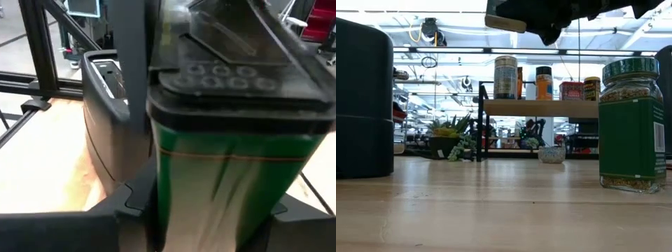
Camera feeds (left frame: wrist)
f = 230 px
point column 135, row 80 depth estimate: 3 inches
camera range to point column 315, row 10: 144 inches
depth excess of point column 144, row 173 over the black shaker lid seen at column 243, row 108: 2 inches
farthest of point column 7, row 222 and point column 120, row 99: Point column 120, row 99
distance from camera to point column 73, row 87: 23 inches
